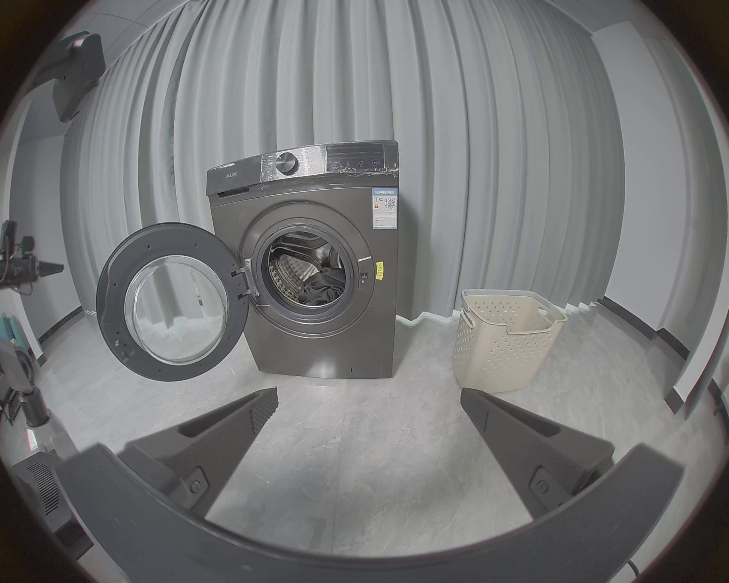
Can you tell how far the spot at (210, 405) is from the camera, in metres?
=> 0.612 metres.
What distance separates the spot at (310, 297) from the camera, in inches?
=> 28.5 inches.
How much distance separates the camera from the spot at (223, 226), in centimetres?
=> 52.6 centimetres.
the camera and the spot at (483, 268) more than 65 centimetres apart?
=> Yes.
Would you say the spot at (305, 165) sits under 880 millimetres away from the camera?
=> Yes.
